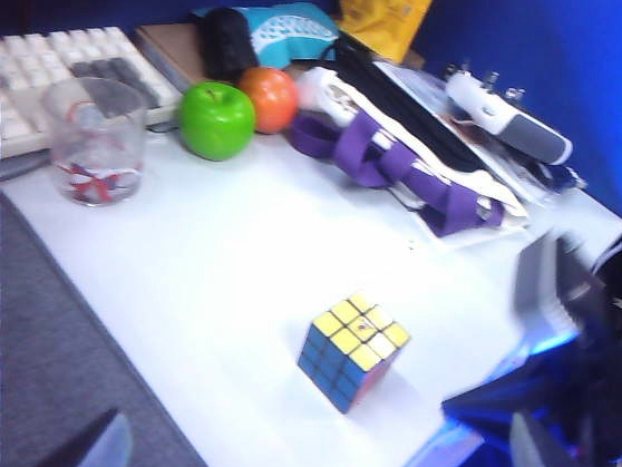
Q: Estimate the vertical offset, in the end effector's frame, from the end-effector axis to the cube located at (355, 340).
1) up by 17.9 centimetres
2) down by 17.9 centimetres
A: 2
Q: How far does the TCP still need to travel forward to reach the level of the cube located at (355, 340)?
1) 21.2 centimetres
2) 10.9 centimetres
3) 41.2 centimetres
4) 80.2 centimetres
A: 1
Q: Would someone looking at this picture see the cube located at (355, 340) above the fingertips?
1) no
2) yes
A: 2
